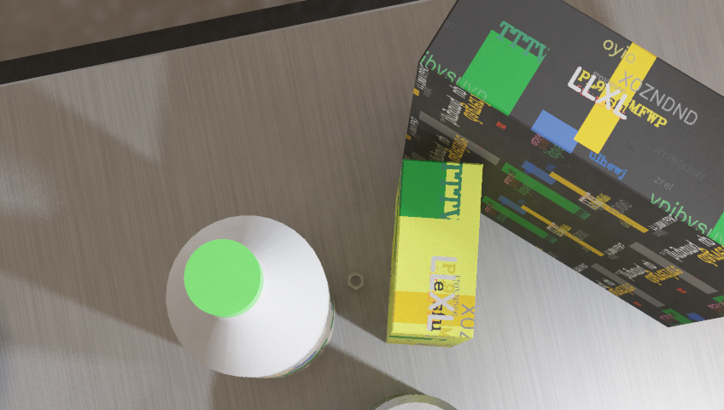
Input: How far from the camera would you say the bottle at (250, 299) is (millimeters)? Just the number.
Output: 560
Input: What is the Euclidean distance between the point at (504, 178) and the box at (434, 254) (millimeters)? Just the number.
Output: 64
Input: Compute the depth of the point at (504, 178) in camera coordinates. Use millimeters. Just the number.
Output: 721
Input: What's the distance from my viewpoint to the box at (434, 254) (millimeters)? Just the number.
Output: 684
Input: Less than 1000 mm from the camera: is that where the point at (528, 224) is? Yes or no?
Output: Yes
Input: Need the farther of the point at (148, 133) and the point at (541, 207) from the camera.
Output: point at (148, 133)
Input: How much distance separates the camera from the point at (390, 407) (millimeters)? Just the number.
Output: 732
